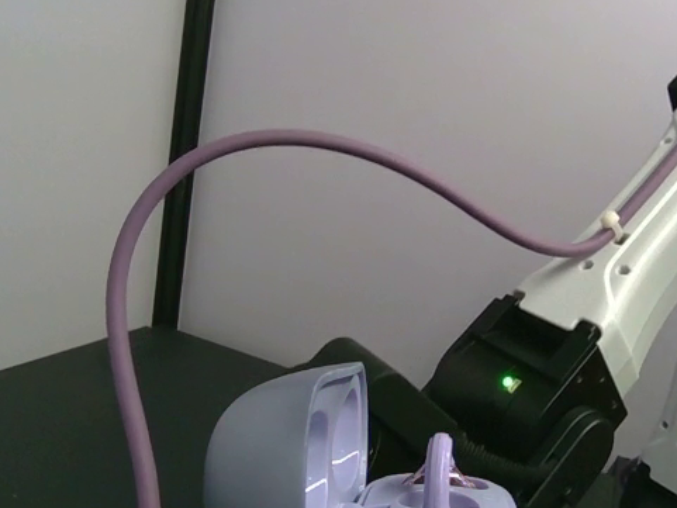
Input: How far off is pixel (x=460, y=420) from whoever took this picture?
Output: 10.7 inches, roughly.
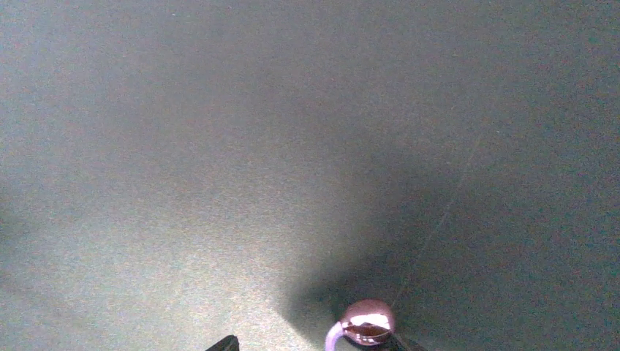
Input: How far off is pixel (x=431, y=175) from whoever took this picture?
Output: 4.7 inches, roughly.
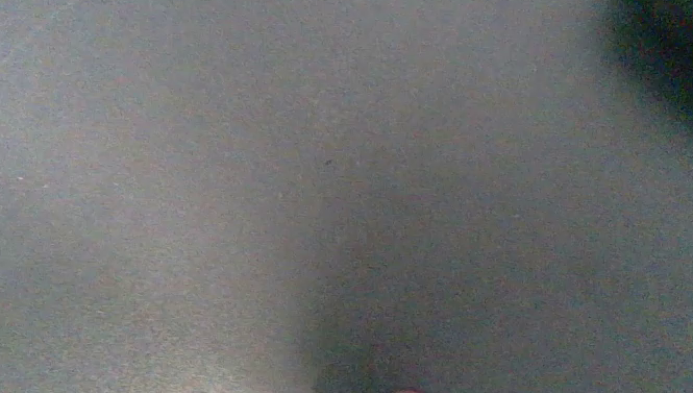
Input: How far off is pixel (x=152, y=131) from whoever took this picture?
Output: 5.4 inches, roughly.
